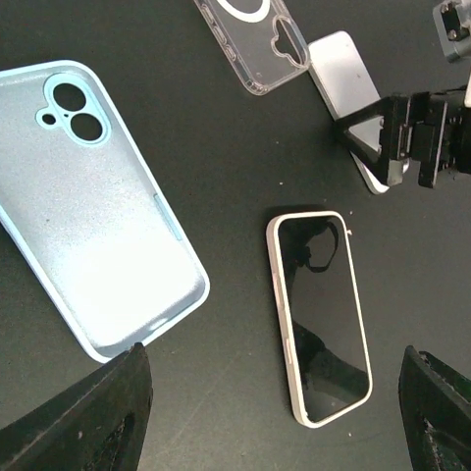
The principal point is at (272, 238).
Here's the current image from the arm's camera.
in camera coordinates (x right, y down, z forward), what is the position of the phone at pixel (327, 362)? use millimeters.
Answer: (39, 90, 280)
